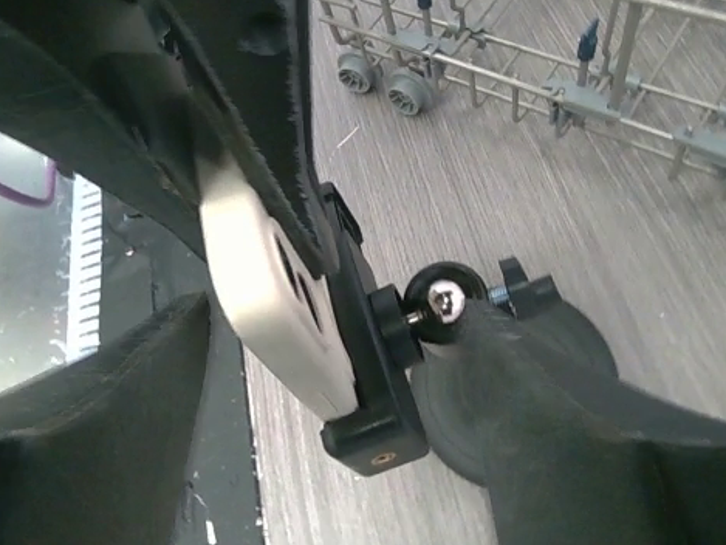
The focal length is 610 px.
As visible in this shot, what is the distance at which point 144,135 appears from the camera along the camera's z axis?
0.108m

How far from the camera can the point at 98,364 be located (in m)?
0.097

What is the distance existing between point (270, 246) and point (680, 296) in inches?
12.15

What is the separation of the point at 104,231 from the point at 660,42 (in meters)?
0.433

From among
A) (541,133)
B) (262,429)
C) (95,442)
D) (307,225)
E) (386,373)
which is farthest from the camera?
(541,133)

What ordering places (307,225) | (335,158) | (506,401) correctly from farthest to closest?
(335,158) → (307,225) → (506,401)

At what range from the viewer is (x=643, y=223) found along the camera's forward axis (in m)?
0.377

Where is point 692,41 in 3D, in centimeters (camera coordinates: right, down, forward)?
(23.3, -16.3, 42.3)

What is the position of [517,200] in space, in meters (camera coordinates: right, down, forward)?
(0.102, -0.048, 0.401)

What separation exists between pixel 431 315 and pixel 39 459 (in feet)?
0.446

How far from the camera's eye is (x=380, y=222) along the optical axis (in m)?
0.416

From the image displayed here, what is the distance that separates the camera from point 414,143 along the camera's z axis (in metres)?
0.437

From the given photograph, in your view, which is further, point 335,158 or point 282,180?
point 335,158

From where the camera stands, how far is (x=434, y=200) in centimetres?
41.4

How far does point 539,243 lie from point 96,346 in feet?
1.006

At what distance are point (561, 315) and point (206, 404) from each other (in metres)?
0.223

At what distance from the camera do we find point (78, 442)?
77 millimetres

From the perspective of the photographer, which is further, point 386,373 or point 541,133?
point 541,133

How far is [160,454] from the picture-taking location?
0.361 feet

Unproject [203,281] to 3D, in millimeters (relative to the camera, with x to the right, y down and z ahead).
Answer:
(-112, 6, 423)

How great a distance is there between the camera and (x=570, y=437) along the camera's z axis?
0.080 m

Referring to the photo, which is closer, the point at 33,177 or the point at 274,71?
the point at 274,71

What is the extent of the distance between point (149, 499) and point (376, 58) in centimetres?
38.4
